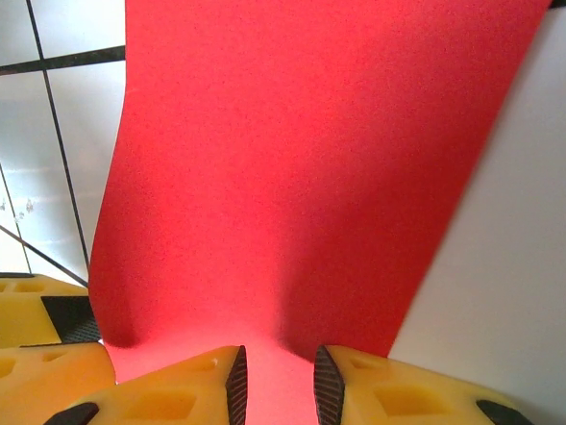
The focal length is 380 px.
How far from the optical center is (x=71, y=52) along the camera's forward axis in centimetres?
13.0

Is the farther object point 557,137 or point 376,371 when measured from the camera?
point 376,371

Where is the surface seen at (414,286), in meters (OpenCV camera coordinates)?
(0.025, 0.014, 0.071)

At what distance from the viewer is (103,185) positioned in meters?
0.14

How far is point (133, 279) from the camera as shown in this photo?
13.3 centimetres

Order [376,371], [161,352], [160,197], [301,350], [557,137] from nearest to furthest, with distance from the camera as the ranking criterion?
[557,137]
[376,371]
[301,350]
[160,197]
[161,352]

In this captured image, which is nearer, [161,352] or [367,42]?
[367,42]

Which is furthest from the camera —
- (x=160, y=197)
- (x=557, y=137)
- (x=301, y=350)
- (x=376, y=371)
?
(x=160, y=197)

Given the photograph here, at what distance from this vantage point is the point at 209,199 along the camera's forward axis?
0.10 meters

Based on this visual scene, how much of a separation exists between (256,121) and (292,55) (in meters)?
0.02

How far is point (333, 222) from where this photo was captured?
77 mm

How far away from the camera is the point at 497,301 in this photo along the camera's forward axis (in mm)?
62

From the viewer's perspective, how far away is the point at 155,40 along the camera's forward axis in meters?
0.10

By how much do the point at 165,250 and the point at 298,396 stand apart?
0.195 ft

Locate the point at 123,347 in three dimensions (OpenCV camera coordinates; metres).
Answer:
(-0.061, 0.051, 0.141)

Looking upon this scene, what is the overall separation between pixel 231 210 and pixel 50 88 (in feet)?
0.35

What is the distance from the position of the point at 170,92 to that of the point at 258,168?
0.03m

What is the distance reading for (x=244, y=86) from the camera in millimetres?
82

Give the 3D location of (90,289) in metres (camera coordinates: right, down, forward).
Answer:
(-0.073, 0.029, 0.142)

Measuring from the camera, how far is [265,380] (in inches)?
4.18

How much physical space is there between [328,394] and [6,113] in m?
0.21

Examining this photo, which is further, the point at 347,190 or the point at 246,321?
the point at 246,321

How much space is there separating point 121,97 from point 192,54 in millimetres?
41
